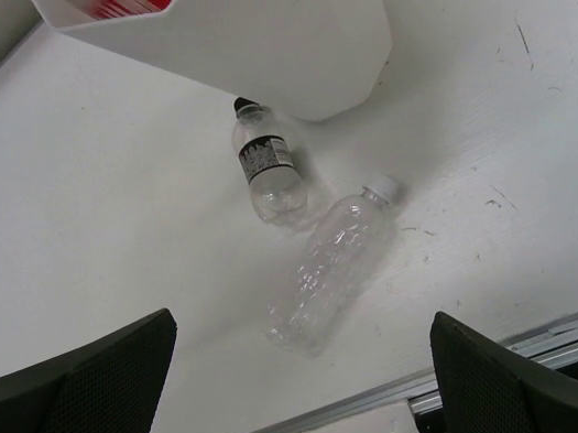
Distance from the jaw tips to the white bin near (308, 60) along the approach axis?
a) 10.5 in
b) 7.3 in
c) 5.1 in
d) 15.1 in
a) 10.5 in
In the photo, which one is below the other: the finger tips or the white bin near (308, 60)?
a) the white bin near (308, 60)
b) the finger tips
b) the finger tips
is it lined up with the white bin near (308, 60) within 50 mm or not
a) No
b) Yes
b) Yes
